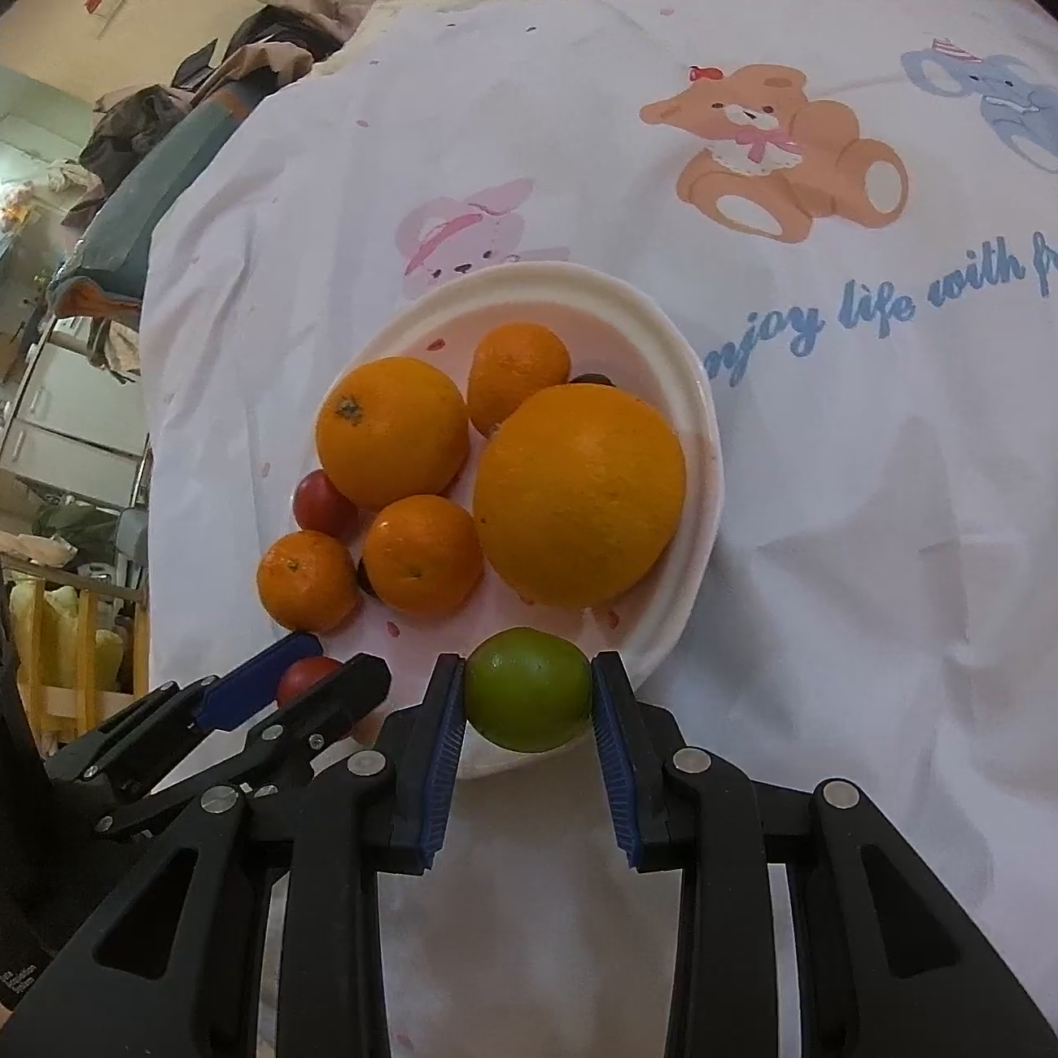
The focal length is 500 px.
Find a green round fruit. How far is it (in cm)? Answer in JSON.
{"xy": [528, 681], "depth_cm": 10.7}
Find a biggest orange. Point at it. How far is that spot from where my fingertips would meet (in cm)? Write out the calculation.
Where the fingertips would meet: at (533, 680), depth ≈ 12.9 cm
Biggest orange: at (578, 501), depth ≈ 11.6 cm
Ahead = object depth − fingertip depth = 11.6 − 12.9 = -1.3 cm
Right of the fingertips ≈ 1.0 cm
Down from the fingertips ≈ -4.6 cm
Straight-line distance = √(ahead² + right² + down²) = √((-1.3)² + 1.0² + (-4.6)²) = 4.9 cm
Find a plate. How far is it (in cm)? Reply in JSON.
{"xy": [614, 332], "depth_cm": 15.9}
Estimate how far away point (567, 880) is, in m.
0.14
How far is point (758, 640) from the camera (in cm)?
12.0
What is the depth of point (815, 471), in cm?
12.3
